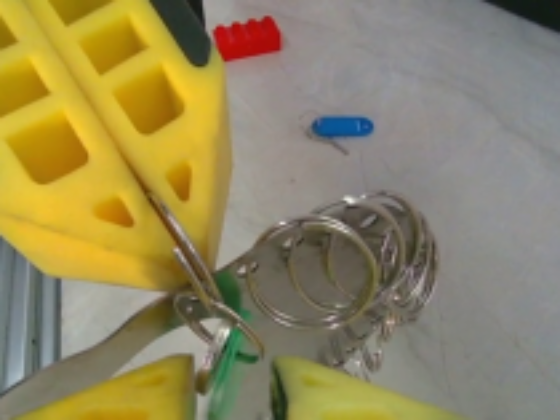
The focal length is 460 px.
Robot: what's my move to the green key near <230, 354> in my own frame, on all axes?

0.1 centimeters left, 0.7 centimeters up and 0.1 centimeters back in the gripper frame.

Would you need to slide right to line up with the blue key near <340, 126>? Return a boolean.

True

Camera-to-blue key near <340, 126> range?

It's 36.9 centimeters away.

